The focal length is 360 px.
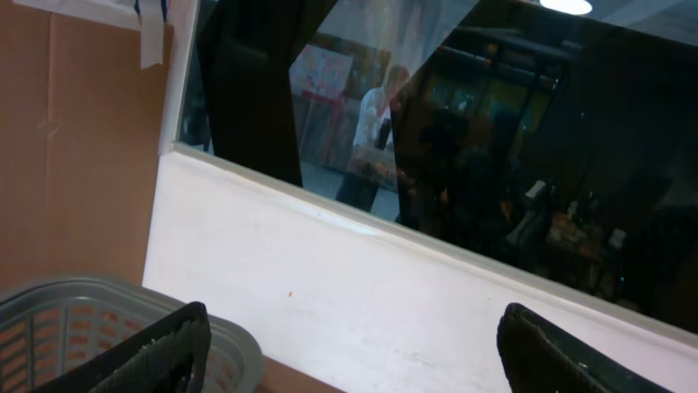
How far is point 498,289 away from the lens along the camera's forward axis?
64.0 centimetres

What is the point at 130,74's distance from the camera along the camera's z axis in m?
0.59

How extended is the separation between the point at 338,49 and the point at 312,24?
65mm

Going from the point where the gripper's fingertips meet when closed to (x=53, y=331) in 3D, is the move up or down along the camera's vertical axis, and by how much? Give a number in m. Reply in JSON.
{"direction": "down", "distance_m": 0.132}

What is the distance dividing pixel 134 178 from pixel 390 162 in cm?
49.1

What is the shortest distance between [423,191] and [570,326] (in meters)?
0.35

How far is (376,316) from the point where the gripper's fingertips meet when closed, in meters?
0.64

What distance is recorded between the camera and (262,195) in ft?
2.29

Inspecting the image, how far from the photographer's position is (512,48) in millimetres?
571

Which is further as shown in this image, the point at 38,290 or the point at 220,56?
the point at 220,56

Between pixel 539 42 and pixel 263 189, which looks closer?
pixel 539 42

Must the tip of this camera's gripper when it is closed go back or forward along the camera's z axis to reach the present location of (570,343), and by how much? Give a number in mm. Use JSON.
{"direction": "back", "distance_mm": 25}

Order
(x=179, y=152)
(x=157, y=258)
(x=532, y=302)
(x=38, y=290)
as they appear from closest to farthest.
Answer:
(x=38, y=290)
(x=532, y=302)
(x=179, y=152)
(x=157, y=258)

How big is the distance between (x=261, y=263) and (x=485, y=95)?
1.753 feet

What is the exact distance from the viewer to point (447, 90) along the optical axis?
0.60 m

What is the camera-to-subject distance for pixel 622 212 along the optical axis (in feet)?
1.96

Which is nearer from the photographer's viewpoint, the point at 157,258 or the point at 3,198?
the point at 3,198

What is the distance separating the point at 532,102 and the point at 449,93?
0.14 metres

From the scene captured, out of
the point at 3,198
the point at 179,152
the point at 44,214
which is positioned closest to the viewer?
the point at 3,198

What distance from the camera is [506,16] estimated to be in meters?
0.56

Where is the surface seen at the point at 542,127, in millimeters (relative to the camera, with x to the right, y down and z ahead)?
(320, -117, 590)

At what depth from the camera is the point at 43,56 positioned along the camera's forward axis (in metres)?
0.46

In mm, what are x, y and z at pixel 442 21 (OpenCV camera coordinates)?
(149, -290, 581)

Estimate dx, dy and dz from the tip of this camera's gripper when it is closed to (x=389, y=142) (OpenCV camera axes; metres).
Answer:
(0.071, -0.133, 0.551)

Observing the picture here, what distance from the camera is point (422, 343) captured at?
0.69 metres

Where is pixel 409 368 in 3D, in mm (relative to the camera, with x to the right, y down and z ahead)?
(117, 347, 713)

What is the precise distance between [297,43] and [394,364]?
650mm
